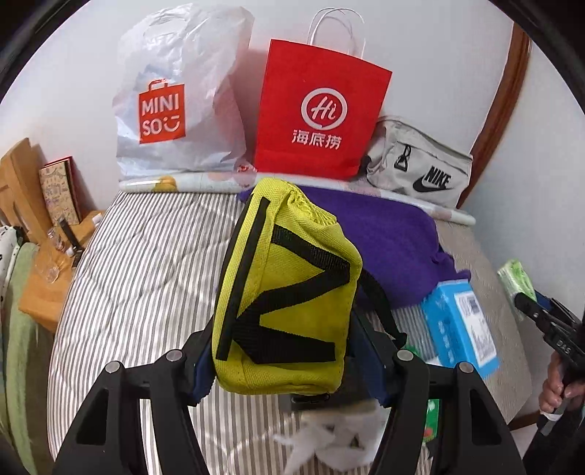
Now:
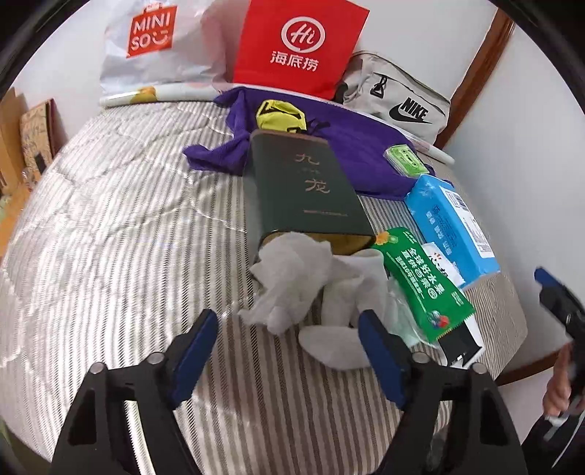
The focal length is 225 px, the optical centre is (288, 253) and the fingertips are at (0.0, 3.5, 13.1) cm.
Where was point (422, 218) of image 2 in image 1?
[434, 326]
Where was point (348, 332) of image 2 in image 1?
[347, 450]
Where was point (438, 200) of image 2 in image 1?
[449, 312]
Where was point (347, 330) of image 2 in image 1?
[347, 449]
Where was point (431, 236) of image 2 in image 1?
[440, 343]
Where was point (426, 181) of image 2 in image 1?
[441, 292]
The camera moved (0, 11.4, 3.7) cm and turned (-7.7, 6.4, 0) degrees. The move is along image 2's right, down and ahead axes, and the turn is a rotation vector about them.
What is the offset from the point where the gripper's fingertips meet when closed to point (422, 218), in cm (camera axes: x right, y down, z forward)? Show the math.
Match in image 1: (434, 326)
Lens distortion: too large to triangulate
Depth by eye: about 26.3 cm
Right of the camera: about 18.2 cm
Down from the camera: about -4.7 cm
From the fingertips = (right, down, depth) - fingertips = (18.2, -4.7, 26.3) - (0.0, 3.5, 13.1) = (18.2, -8.2, 13.2) cm
Is that point where the fingertips would close? no
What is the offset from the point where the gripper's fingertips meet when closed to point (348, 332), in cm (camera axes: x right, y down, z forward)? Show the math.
Match in image 1: (347, 450)
Lens distortion: too large to triangulate
Depth by eye: about 14.0 cm
Right of the camera: about 4.0 cm
Down from the camera: about 5.3 cm
From the fingertips = (right, down, depth) - fingertips = (4.0, 5.3, 14.0) - (0.0, 3.5, 13.1) = (4.0, 1.8, 0.9) cm
Is that point where the fingertips would close? no
